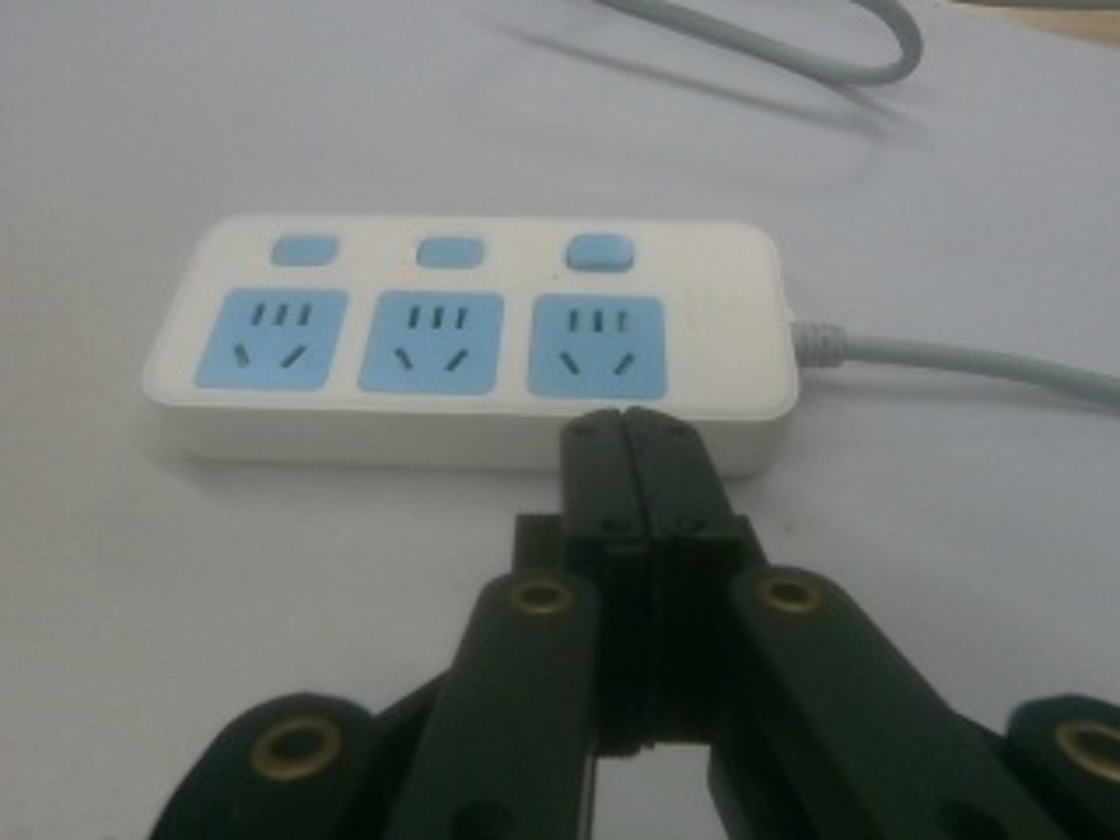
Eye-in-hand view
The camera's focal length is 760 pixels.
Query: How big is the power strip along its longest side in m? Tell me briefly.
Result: The actual length of the power strip is close to 0.163 meters.
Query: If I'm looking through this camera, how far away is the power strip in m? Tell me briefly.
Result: The power strip appears at a camera distance of 0.197 meters.
